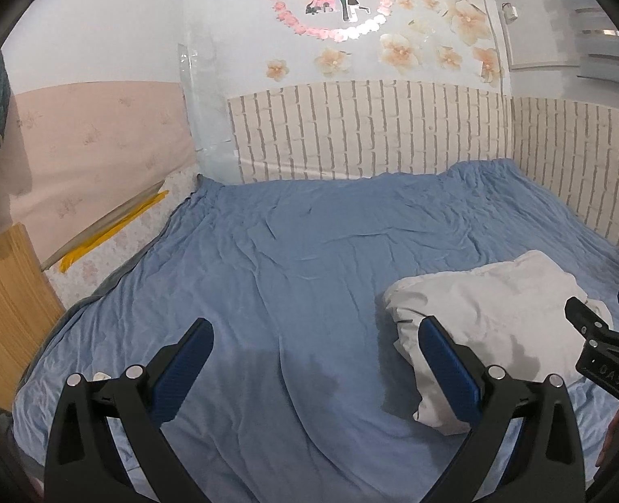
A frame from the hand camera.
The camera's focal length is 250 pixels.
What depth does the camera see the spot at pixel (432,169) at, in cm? 128.3 centimeters
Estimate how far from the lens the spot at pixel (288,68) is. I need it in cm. 110.0 centimeters
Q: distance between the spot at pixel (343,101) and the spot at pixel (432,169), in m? 0.635 meters
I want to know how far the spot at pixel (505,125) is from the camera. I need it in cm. 103.0 centimeters
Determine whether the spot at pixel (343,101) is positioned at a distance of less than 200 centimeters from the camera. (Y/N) Y
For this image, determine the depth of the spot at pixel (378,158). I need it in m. 1.308 meters
